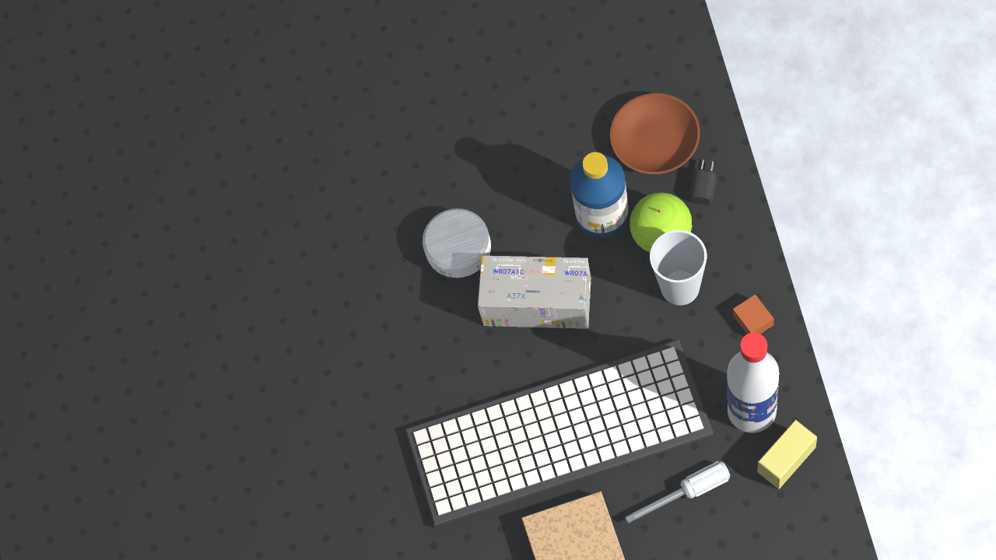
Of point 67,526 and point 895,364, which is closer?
point 67,526

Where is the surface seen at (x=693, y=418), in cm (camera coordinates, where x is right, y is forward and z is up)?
(23.9, 246.8, -16.9)

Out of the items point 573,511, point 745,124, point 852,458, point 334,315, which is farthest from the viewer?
point 745,124

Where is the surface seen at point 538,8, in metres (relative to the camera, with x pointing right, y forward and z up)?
(0.054, 2.723, 0.366)

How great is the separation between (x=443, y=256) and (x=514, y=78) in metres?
0.283

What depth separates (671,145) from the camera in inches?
103.22

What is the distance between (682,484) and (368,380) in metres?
0.419

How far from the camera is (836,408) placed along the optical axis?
10.509 feet

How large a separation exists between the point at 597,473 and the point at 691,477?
11.6 cm

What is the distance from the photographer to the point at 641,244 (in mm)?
2534

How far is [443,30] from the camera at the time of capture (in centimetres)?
272.6

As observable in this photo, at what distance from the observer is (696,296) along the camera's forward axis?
99.97 inches

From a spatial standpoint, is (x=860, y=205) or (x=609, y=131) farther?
(x=860, y=205)

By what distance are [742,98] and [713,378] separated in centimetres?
102.6

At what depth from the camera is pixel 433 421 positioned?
98.62 inches

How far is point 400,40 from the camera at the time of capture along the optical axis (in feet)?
8.947

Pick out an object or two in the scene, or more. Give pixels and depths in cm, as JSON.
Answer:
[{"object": "box", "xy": [534, 292], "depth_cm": 249.4}, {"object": "can", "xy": [456, 243], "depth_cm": 256.9}]

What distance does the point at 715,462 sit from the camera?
244.5 centimetres
